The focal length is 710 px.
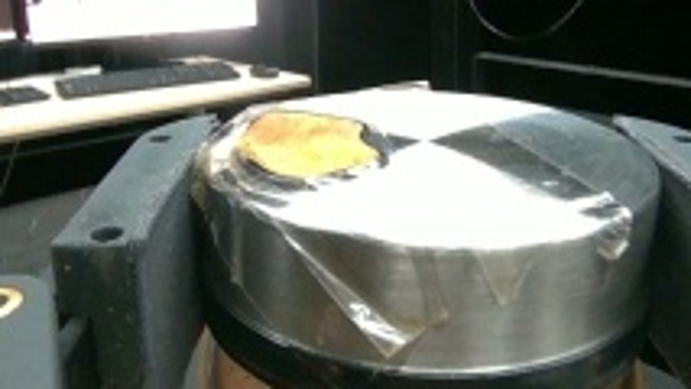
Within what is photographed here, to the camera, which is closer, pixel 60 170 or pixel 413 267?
pixel 413 267

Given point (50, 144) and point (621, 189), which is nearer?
point (621, 189)

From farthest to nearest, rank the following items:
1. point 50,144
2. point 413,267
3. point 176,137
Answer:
1. point 50,144
2. point 176,137
3. point 413,267

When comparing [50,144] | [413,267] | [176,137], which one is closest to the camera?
[413,267]

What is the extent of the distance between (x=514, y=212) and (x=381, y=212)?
0.56 inches

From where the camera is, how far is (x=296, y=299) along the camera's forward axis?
0.248 feet

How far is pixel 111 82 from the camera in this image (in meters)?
1.85

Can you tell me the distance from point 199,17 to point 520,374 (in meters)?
2.16

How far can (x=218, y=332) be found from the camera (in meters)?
0.09

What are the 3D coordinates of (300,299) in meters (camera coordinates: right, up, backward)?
(-0.005, -0.011, -0.075)

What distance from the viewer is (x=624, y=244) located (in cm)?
7.7

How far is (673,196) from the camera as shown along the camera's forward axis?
8.7 cm

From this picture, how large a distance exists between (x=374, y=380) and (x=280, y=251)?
0.02 m

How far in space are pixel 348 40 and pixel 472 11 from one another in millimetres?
464

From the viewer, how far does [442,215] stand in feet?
0.24

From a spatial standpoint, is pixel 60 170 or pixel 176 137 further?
pixel 60 170

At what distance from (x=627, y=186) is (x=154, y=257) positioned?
55 millimetres

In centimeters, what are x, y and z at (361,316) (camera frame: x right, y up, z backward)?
(0.2, -1.2, -7.3)

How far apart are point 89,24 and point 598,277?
2.12m

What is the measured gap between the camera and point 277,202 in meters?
0.08

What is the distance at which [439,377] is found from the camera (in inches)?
2.88

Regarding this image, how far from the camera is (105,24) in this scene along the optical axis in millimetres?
2012

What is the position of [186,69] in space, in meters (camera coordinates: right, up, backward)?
(-0.461, 0.363, -2.020)
